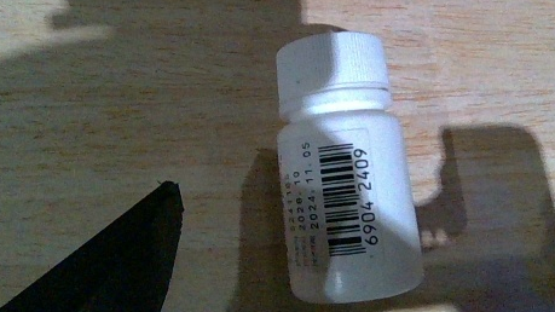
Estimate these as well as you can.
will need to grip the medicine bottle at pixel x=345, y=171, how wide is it 2.7 cm, roughly.
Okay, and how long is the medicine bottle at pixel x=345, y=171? close to 5.4 cm
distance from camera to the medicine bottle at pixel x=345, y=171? 9.7 cm.
